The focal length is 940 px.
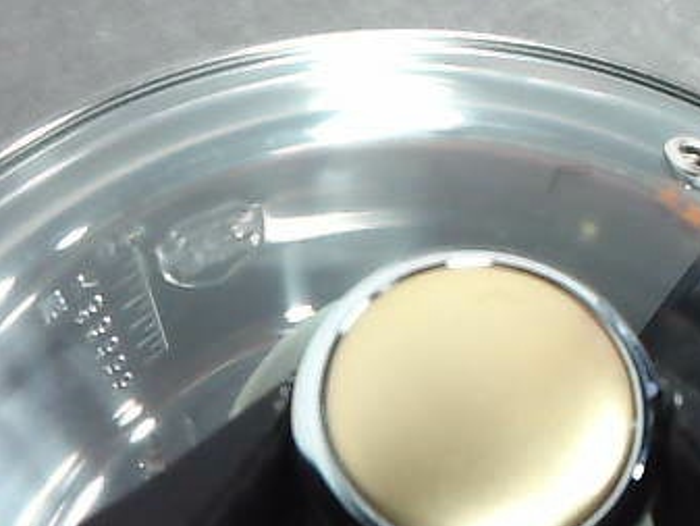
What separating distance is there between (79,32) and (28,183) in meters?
0.23

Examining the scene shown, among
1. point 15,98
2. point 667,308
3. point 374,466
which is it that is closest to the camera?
point 374,466

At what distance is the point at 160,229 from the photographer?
211 millimetres

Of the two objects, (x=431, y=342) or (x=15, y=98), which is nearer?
(x=431, y=342)

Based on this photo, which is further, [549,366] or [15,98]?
[15,98]

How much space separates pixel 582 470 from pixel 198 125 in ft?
0.46

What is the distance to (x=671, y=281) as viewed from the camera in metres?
0.20

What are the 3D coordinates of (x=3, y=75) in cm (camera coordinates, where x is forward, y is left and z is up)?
(40.5, 14.0, 7.7)

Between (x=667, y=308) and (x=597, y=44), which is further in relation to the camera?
(x=597, y=44)

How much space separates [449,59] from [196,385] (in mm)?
93

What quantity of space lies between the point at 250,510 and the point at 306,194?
0.395 feet

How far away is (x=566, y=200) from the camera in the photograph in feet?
0.68

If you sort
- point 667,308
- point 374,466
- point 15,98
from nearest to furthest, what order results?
point 374,466 < point 667,308 < point 15,98

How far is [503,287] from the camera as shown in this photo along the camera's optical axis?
0.371 ft

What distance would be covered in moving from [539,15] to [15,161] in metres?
0.28

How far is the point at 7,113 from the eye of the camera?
1.292ft

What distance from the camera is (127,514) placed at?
96 mm

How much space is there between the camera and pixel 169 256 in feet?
0.69

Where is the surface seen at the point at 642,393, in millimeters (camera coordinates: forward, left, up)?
(106, -33, -15)

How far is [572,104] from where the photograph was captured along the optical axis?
209mm

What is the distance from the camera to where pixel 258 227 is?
215 mm

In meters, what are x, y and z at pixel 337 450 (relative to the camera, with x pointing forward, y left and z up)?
(0.102, 0.001, -0.020)

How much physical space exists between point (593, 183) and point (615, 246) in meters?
0.01
